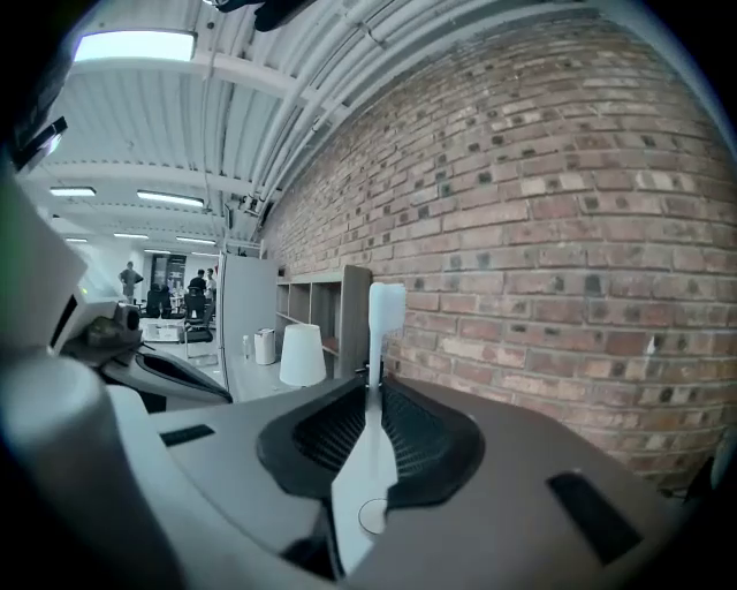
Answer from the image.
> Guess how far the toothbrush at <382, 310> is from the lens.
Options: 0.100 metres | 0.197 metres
0.100 metres
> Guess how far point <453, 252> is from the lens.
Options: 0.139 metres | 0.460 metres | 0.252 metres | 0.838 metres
0.460 metres
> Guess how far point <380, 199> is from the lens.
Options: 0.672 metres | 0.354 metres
0.672 metres
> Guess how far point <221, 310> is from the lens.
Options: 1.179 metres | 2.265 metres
1.179 metres
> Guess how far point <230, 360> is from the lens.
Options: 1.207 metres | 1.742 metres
1.207 metres
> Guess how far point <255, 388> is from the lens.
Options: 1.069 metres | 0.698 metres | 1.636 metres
0.698 metres
